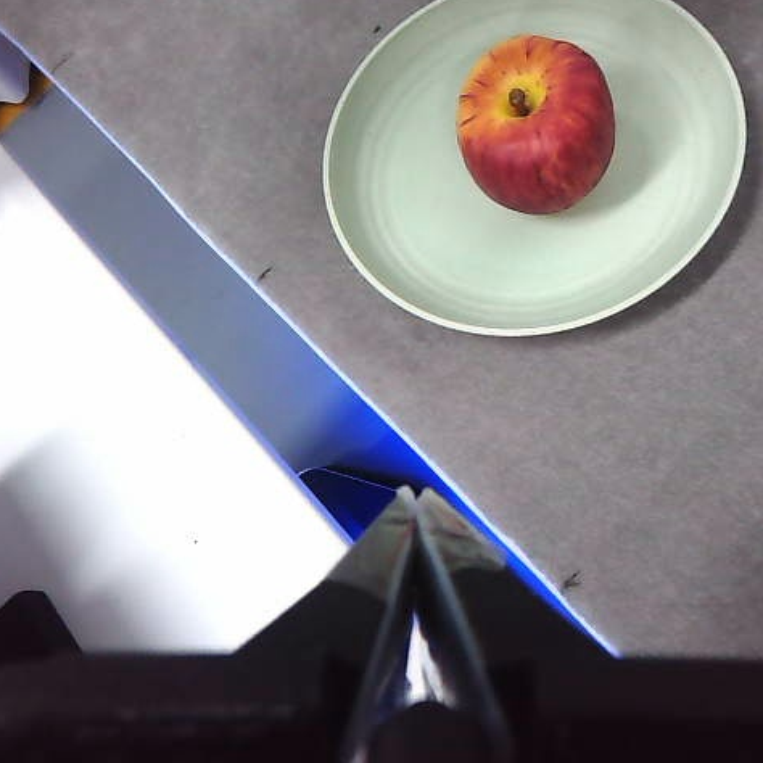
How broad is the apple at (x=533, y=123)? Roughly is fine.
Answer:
Roughly 0.07 meters.
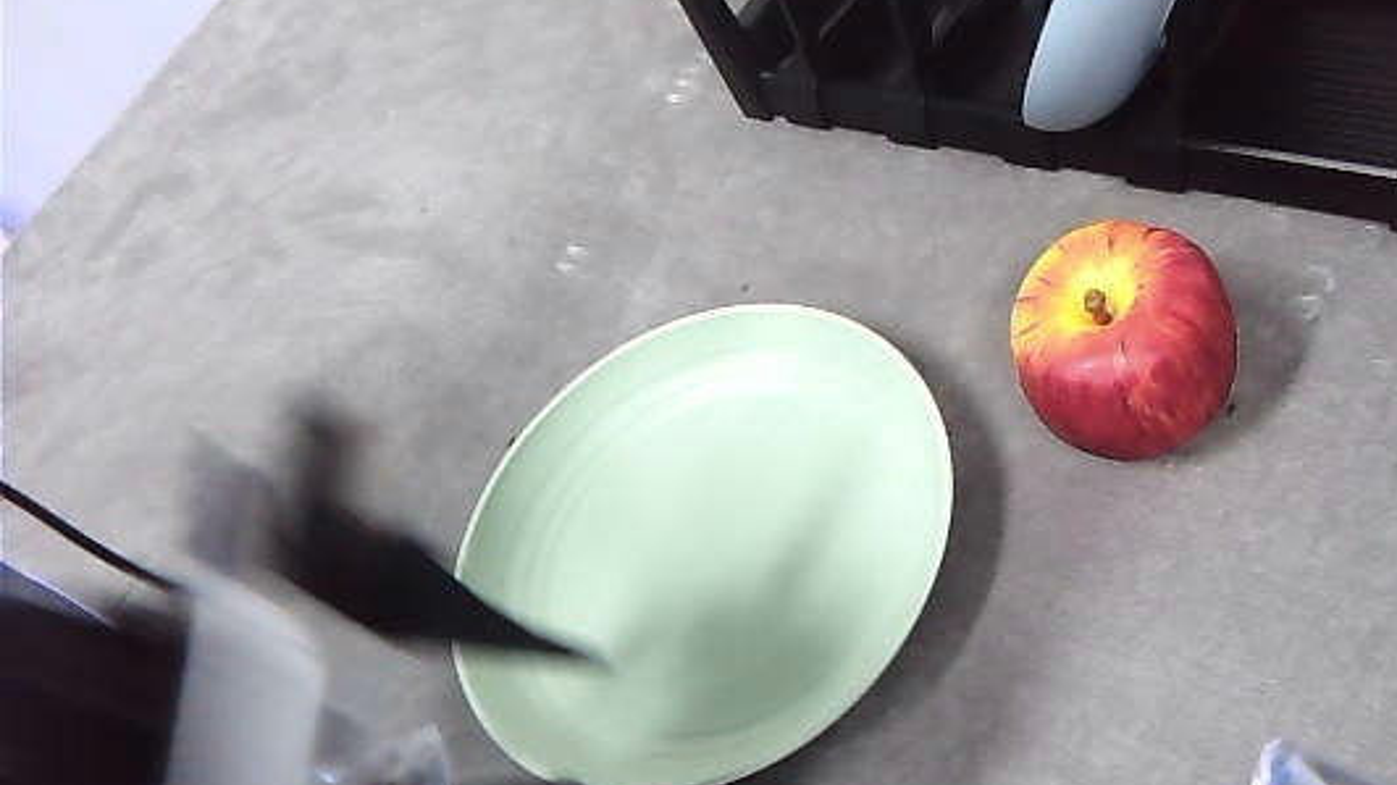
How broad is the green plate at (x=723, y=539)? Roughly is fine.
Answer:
Roughly 0.20 meters.
